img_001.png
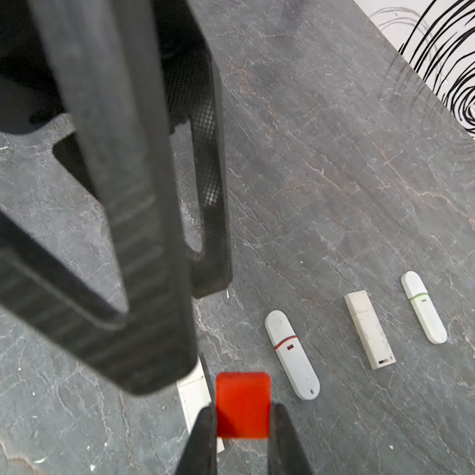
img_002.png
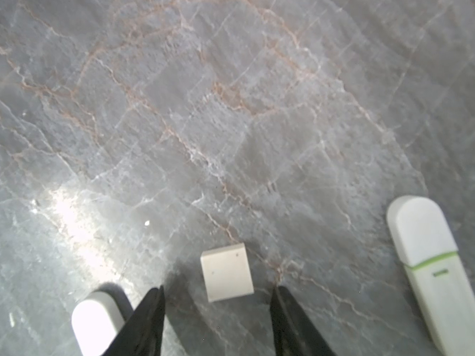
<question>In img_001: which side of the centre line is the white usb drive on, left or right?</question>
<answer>right</answer>
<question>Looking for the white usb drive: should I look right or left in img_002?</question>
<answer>right</answer>
